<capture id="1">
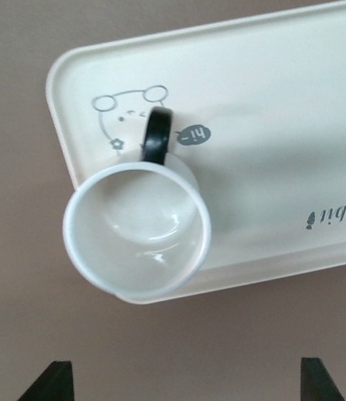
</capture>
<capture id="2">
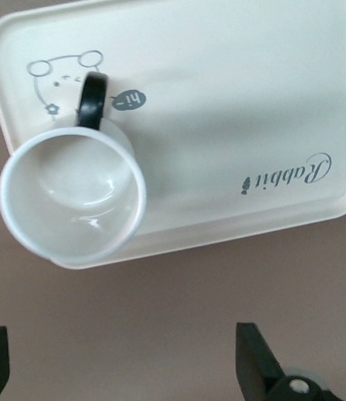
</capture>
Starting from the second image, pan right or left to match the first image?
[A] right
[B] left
B
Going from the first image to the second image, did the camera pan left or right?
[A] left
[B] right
B
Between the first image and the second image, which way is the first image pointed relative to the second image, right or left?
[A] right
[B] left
B
